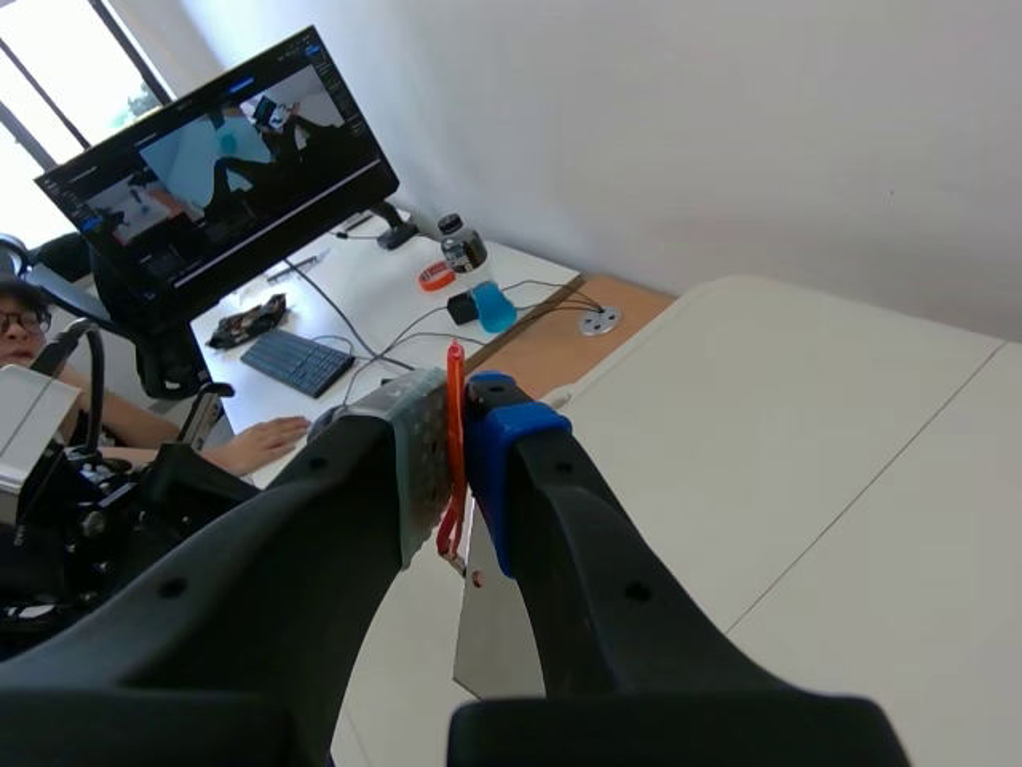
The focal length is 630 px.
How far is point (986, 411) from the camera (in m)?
0.426
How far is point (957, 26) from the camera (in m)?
0.487
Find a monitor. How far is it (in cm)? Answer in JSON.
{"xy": [217, 184], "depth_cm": 128.9}
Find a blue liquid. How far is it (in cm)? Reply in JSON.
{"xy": [499, 312], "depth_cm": 114.8}
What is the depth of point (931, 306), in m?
0.659
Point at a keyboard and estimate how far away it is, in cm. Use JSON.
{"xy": [307, 366], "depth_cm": 132.6}
